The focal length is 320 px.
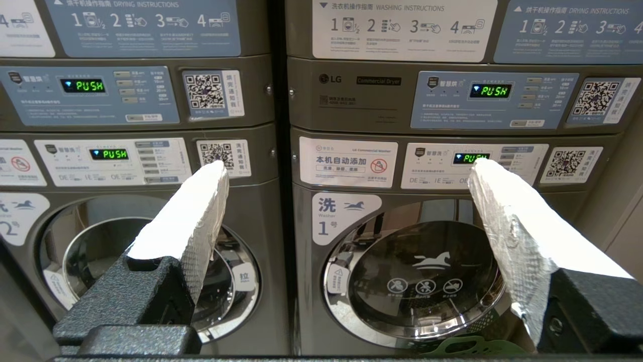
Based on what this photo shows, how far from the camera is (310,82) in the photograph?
1.903ft

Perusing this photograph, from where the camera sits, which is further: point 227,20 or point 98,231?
point 98,231

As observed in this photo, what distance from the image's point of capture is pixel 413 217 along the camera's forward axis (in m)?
0.744

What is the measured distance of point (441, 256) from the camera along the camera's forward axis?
82.4 cm

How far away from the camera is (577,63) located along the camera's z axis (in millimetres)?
554

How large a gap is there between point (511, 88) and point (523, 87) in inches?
0.79

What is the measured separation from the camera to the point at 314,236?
2.536 feet

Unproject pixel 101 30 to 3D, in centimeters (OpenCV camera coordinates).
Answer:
(-36.0, -24.3, 52.1)

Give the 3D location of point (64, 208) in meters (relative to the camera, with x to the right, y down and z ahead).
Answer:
(-0.570, 0.057, 0.709)

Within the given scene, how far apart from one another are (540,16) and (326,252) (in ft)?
2.010

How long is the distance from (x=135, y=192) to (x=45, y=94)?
23.2cm

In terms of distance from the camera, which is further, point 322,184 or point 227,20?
point 322,184

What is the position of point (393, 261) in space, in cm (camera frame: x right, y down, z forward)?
(16.8, 19.7, 82.6)

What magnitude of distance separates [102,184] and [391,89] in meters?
0.606

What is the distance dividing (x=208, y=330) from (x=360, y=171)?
67.7 centimetres

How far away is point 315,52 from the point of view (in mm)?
549

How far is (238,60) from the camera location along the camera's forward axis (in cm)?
57.1

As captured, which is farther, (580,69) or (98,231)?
(98,231)

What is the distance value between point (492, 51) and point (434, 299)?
647 millimetres

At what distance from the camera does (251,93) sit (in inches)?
23.91

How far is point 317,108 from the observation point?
23.76 inches
